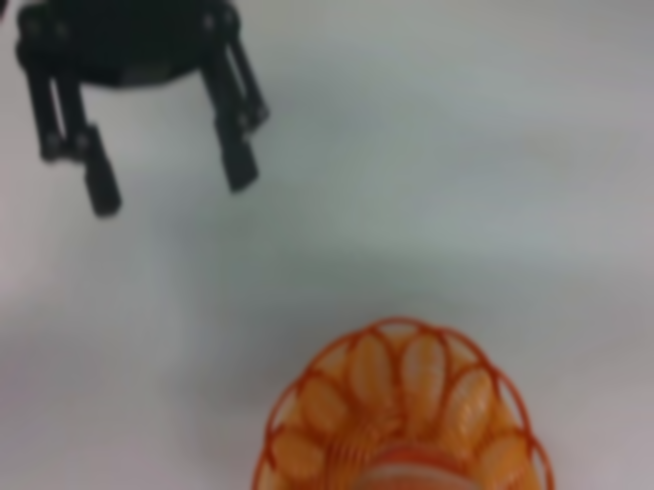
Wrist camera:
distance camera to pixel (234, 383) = 0.339 metres.
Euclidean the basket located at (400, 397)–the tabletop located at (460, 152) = 0.194 metres.
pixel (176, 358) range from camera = 0.345 metres.
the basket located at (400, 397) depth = 0.322 metres.
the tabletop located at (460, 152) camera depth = 0.438 metres.
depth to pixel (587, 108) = 0.468 metres.
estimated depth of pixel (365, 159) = 0.430 metres.
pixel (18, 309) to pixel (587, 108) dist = 0.410 metres.
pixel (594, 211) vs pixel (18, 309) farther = Pixel (594, 211).
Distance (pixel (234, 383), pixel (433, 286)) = 0.132 metres.
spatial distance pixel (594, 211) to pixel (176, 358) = 0.284 metres.
